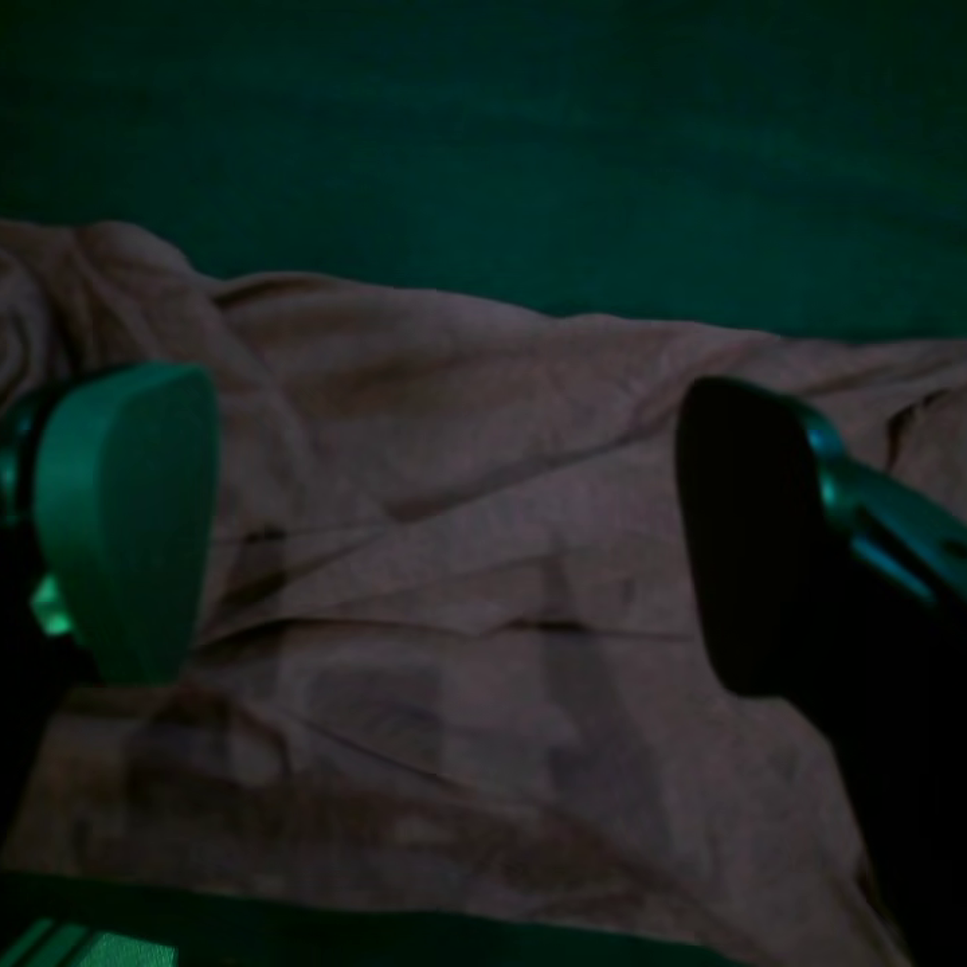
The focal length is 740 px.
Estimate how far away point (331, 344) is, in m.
0.23
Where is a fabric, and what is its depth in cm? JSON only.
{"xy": [451, 736], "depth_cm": 22.4}
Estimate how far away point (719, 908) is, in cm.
22.2
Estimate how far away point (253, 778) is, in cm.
22.4
